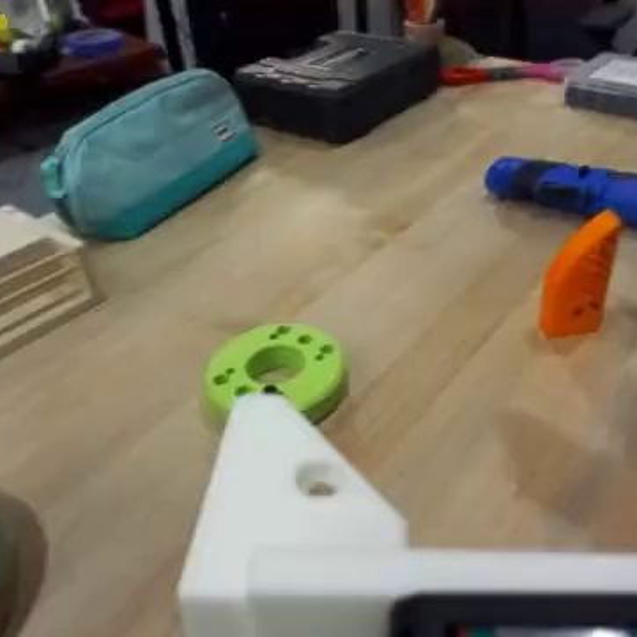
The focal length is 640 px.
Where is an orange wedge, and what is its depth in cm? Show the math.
Pixel: (581, 275)
Opposite edges: (563, 337), (590, 218)
Span in pixels = √((590 - 563)² + (337 - 218)²) = 122 px
Actual span ≈ 8.5 cm
Distance = focal length · actual span / span in pixels = 640 · 8.5 / 122 = 44.6 cm
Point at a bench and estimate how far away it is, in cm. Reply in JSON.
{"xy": [427, 303], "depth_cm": 49.2}
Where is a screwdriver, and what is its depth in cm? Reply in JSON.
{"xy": [604, 191], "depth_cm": 55.8}
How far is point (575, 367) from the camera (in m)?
0.431
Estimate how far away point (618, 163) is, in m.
0.681
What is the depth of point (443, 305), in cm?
48.9
